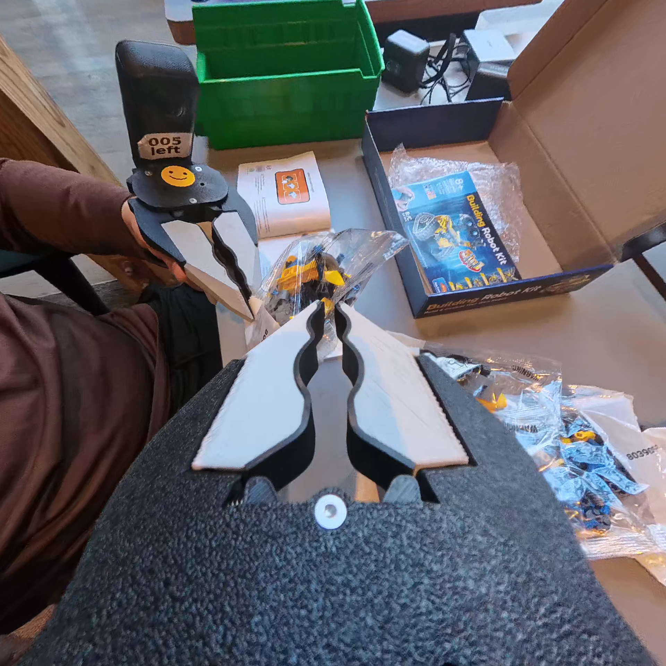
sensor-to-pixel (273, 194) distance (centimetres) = 40.3
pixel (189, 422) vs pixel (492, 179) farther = pixel (492, 179)
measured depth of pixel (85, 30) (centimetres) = 195.2
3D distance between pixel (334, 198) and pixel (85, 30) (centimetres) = 298.6
